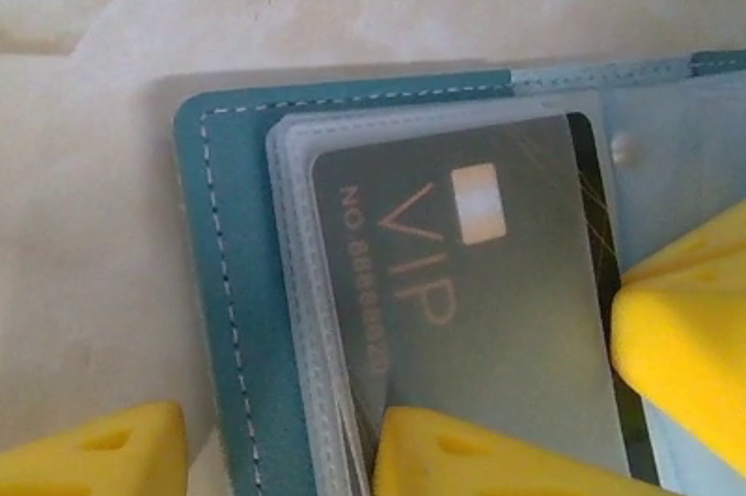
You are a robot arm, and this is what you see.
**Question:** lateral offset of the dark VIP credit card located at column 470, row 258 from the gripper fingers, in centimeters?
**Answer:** Roughly 2.7 cm to the right for the dark VIP credit card located at column 470, row 258.

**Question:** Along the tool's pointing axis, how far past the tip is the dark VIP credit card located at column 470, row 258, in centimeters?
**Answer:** 2.1 cm more.

